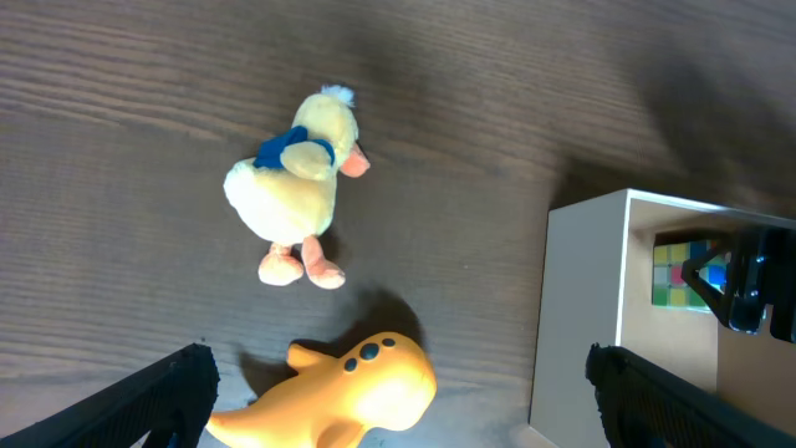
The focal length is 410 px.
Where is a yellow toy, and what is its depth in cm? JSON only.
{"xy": [357, 392], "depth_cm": 26.1}
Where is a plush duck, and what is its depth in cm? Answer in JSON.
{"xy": [280, 184], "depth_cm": 26.6}
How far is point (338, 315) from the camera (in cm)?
32.3
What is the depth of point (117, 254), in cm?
30.1
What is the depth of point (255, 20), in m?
0.341
